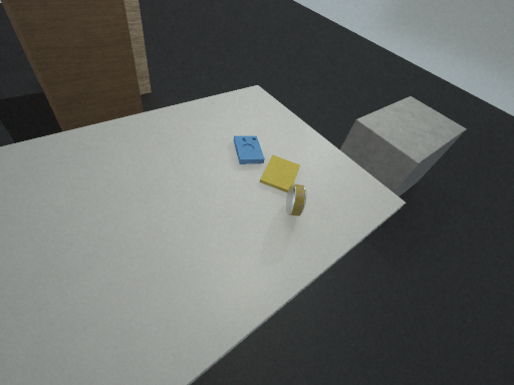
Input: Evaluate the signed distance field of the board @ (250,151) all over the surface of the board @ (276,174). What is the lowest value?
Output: 1.5 centimetres
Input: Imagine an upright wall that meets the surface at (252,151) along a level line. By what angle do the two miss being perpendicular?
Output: 6°
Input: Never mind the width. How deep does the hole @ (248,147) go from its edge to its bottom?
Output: 0.5 centimetres
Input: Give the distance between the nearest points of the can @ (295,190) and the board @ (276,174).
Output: 2.3 centimetres
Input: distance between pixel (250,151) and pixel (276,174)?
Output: 12.0 centimetres
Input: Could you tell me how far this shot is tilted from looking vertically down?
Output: 41°
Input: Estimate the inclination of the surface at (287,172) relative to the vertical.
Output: 90°
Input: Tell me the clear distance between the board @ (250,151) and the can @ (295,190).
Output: 14.7 centimetres
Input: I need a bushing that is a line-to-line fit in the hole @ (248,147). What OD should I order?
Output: 4.0 centimetres
